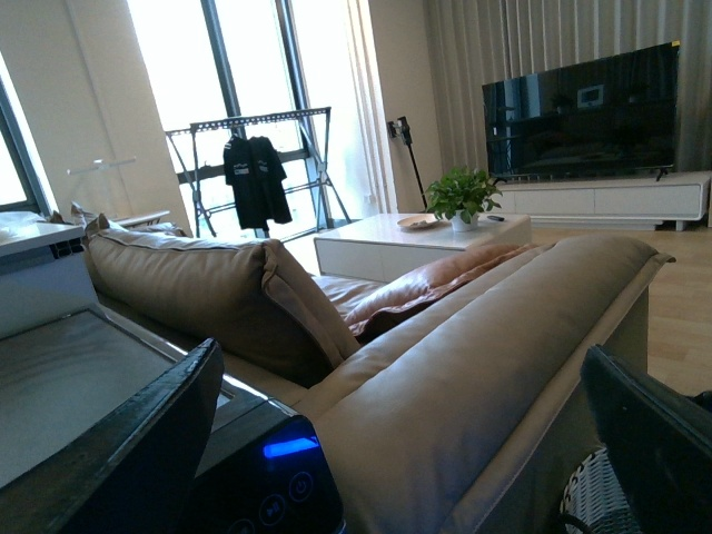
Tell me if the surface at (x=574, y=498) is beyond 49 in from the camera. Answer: No.
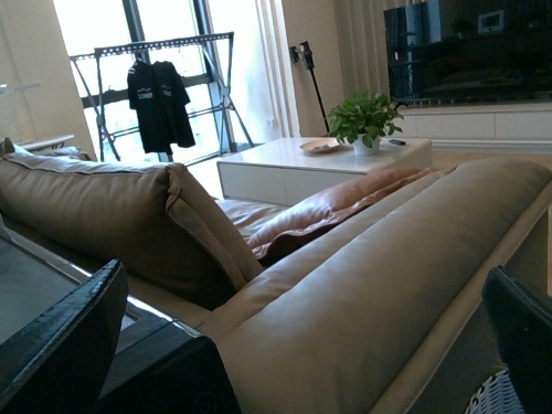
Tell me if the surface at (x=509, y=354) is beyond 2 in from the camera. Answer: Yes.
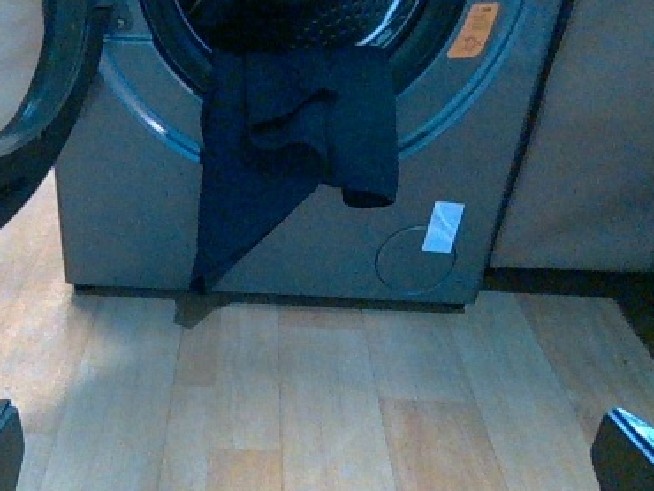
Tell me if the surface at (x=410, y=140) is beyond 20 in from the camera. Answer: Yes.
